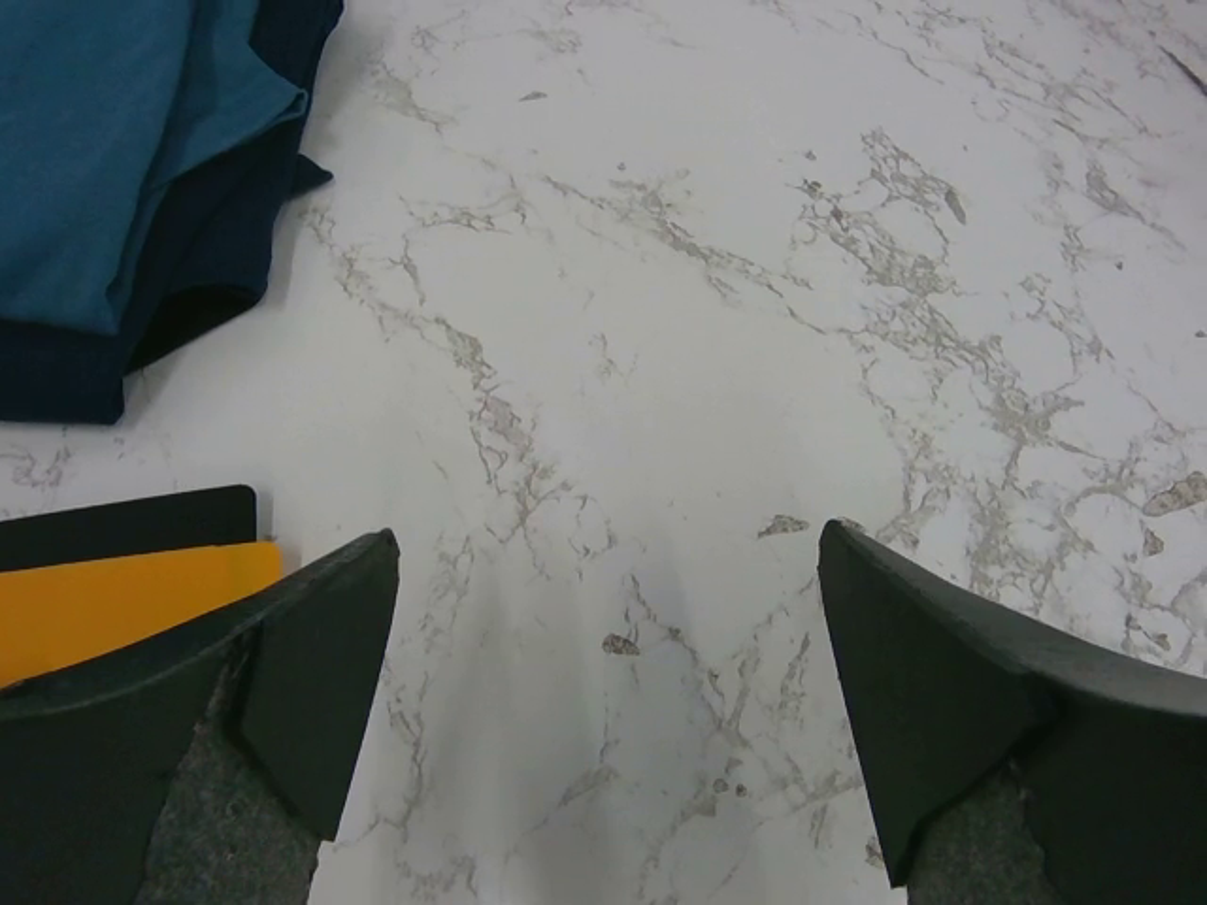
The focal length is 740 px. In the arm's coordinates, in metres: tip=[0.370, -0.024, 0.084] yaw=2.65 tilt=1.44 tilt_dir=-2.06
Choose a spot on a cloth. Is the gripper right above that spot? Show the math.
Cloth: at (61, 376)
Going straight down, the gripper lands at: (616, 655)
Offset right in the picture ~ -0.179 m
Offset up in the picture ~ 0.084 m
Picture right, in the arm's axes = (cos(yaw), sin(yaw)) = (cos(2.65), sin(2.65)) = (-0.882, 0.472)
Picture up, in the arm's axes = (-sin(yaw), cos(yaw)) = (-0.472, -0.882)
Move = offset right * picture right + offset up * picture up = -0.179 * (-0.882, 0.472) + 0.084 * (-0.472, -0.882) = (0.118, -0.159) m
Goal = tip + move = (0.370, -0.024) + (0.118, -0.159) = (0.488, -0.183) m
Distance to move = sqrt(0.118**2 + (-0.159)**2) = 0.198 m
Lined up (within 0.02 m)? 0.198 >= 0.02, so no
